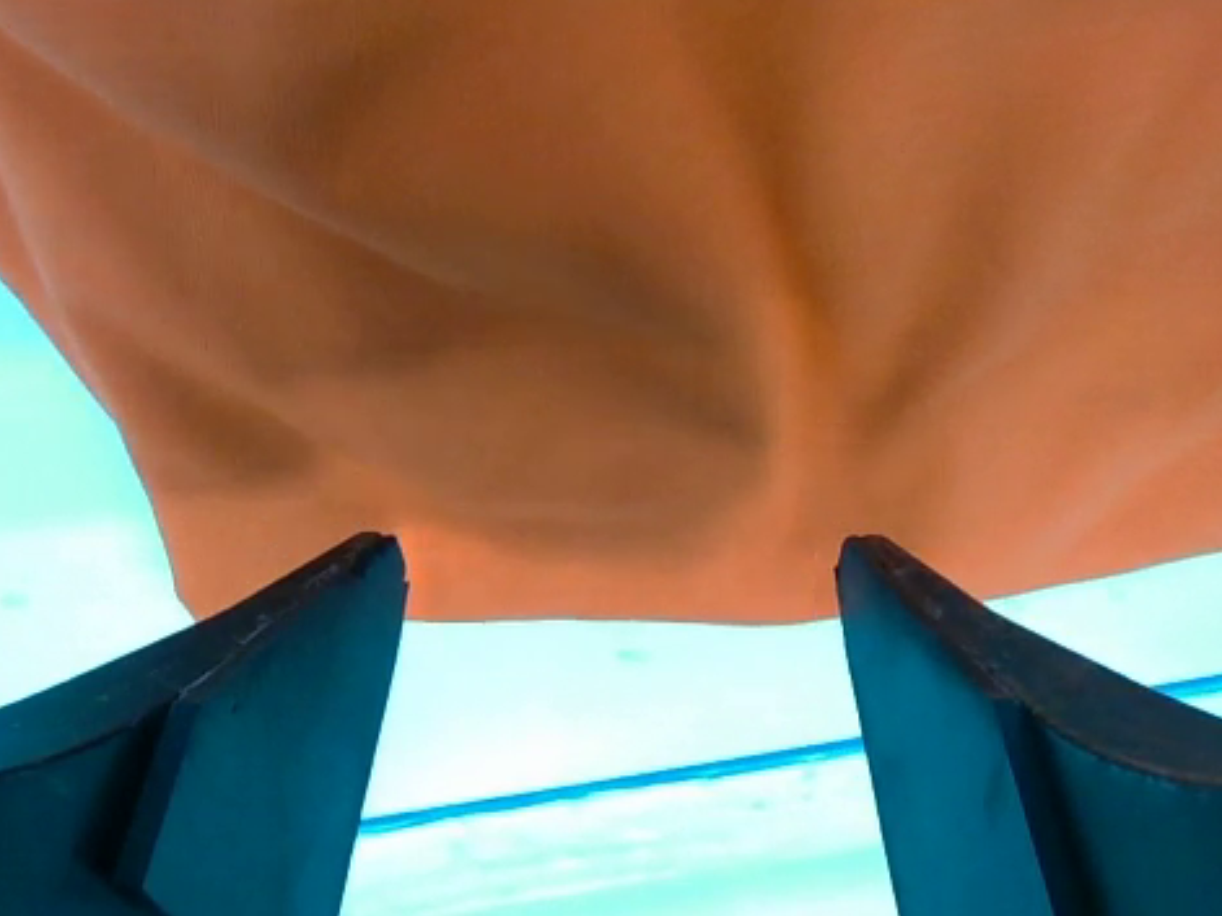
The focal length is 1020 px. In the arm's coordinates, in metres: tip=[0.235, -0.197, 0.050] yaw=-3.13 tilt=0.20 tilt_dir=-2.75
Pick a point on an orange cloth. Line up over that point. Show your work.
Orange cloth: pixel (636, 201)
Going straight down, the gripper lands at: (600, 459)
Offset right in the picture ≈ 0.007 m
Offset up in the picture ≈ 0.049 m
Picture right, in the arm's axes = (cos(yaw), sin(yaw)) = (cos(-3.13), sin(-3.13)) = (-1.000, -0.012)
Picture up, in the arm's axes = (-sin(yaw), cos(yaw)) = (0.012, -1.000)
Move = offset right × picture right + offset up × picture up = 0.007 × (-1.000, -0.012) + 0.049 × (0.012, -1.000) = (-0.006, -0.049) m
Goal = tip + move = (0.235, -0.197) + (-0.006, -0.049) = (0.229, -0.246) m
Length of the move = √((-0.006)² + (-0.049)²) = 0.049 m
Lined up already (within 0.02 m)? 0.049 ≥ 0.02, so no
